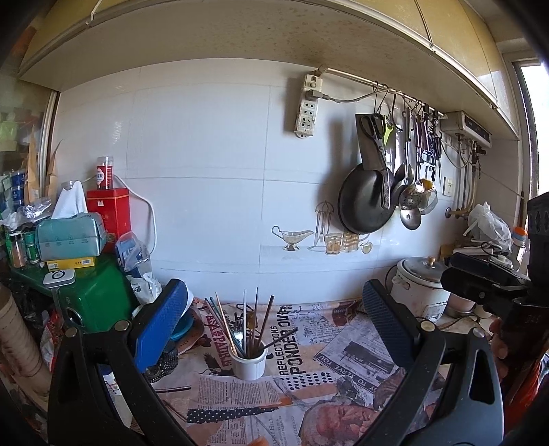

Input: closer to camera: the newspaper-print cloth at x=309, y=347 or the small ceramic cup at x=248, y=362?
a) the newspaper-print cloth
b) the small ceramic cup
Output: b) the small ceramic cup
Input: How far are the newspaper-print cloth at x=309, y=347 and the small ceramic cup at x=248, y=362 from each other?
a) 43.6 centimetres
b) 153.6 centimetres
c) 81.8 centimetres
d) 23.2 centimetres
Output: d) 23.2 centimetres
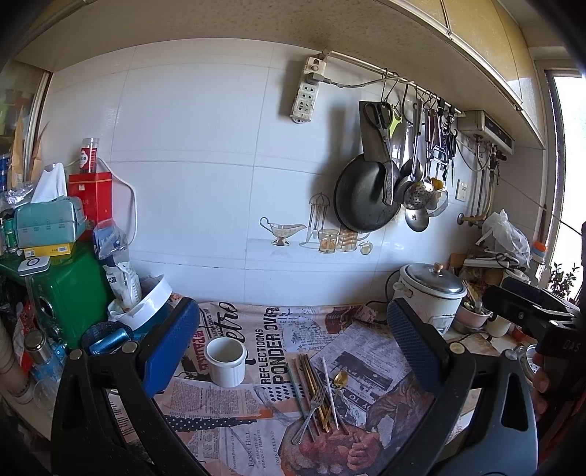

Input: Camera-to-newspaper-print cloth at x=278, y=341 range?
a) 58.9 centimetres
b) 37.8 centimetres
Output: a) 58.9 centimetres
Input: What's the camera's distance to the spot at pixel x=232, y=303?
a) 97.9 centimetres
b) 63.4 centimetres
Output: b) 63.4 centimetres
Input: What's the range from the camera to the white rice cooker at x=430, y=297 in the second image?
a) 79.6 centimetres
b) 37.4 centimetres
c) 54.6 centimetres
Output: c) 54.6 centimetres
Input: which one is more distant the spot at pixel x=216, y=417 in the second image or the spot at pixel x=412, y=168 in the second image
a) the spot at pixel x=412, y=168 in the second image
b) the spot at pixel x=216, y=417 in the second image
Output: a) the spot at pixel x=412, y=168 in the second image
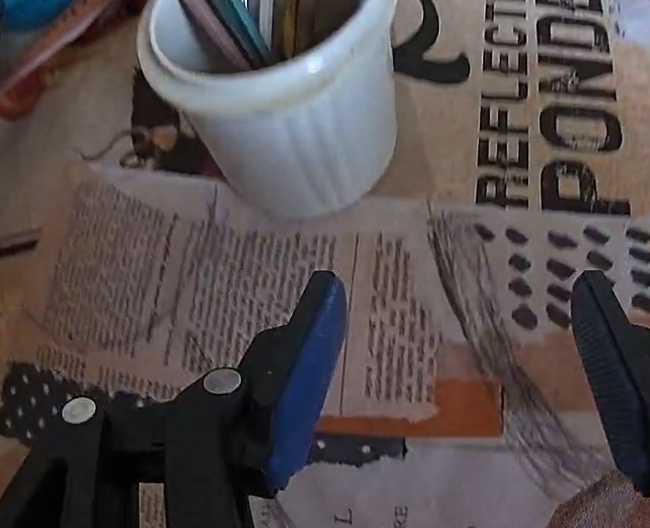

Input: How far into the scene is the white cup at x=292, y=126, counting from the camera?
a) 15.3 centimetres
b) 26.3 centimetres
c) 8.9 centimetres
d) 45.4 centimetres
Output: a) 15.3 centimetres
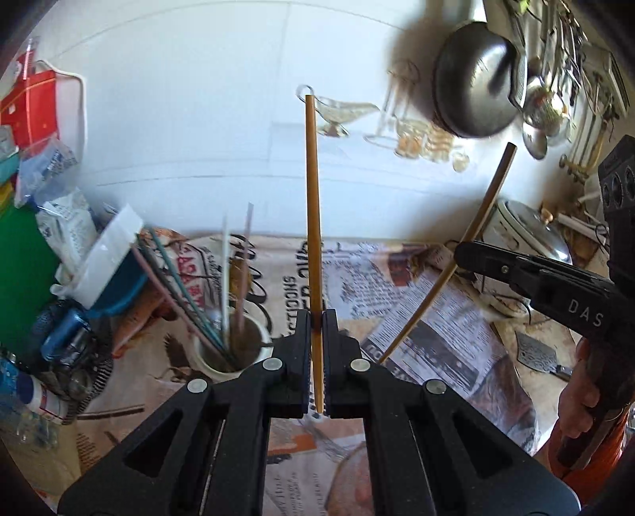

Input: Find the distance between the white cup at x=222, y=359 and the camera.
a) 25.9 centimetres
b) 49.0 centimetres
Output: a) 25.9 centimetres
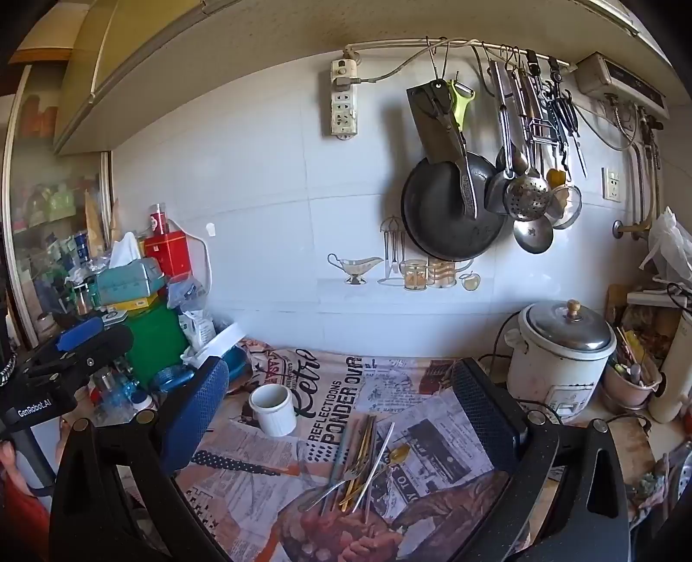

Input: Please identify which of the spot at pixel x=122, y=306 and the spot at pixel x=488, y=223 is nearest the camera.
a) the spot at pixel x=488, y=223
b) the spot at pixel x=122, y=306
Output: a) the spot at pixel x=488, y=223
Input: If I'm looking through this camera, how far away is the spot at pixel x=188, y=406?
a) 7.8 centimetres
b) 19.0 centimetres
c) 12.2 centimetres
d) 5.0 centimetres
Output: a) 7.8 centimetres
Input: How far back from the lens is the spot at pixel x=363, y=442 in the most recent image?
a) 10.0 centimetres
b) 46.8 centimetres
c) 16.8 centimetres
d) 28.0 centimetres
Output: b) 46.8 centimetres
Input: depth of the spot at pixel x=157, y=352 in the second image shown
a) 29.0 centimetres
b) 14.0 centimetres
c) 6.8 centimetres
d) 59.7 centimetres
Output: c) 6.8 centimetres
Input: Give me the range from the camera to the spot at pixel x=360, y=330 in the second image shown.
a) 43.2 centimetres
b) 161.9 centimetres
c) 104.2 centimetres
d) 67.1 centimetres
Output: d) 67.1 centimetres
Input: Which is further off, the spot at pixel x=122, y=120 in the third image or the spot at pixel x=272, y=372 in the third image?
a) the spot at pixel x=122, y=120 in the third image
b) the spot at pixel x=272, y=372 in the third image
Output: a) the spot at pixel x=122, y=120 in the third image
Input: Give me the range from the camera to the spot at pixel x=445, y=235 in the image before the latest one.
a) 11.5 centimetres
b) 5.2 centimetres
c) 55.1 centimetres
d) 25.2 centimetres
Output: c) 55.1 centimetres
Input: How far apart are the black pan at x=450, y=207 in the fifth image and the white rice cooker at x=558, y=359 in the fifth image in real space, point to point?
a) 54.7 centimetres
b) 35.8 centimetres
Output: b) 35.8 centimetres
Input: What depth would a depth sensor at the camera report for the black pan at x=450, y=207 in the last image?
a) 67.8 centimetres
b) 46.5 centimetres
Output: b) 46.5 centimetres
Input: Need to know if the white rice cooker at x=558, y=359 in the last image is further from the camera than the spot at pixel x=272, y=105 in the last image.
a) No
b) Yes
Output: a) No
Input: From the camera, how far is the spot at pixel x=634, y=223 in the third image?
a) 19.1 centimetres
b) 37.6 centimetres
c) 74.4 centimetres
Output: a) 19.1 centimetres
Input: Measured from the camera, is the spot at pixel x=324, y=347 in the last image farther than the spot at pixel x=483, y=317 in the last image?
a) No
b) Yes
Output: b) Yes
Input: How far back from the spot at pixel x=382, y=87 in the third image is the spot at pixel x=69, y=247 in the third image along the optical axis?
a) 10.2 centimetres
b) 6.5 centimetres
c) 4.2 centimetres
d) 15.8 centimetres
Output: b) 6.5 centimetres
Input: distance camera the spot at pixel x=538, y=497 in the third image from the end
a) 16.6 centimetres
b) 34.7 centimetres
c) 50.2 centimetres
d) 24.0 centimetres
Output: a) 16.6 centimetres
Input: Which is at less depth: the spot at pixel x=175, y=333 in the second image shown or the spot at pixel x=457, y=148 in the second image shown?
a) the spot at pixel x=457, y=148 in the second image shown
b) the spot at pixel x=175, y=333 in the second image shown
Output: b) the spot at pixel x=175, y=333 in the second image shown
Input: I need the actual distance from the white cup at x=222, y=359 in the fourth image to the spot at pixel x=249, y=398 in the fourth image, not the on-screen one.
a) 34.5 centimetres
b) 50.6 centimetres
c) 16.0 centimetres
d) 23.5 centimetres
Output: d) 23.5 centimetres
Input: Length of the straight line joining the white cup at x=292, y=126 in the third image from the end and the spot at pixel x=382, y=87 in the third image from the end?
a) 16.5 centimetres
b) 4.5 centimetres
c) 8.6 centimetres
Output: b) 4.5 centimetres
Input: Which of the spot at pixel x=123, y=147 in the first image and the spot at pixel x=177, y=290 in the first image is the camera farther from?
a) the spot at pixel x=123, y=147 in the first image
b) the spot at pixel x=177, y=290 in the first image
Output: a) the spot at pixel x=123, y=147 in the first image
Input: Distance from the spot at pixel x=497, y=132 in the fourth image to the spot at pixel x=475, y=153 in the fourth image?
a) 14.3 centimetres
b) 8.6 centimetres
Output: b) 8.6 centimetres
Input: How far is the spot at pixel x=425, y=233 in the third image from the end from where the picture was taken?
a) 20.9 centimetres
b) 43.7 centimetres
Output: a) 20.9 centimetres
